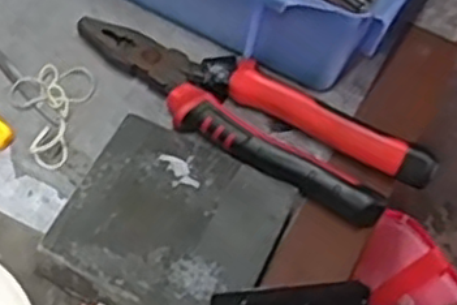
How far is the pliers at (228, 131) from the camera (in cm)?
49.6
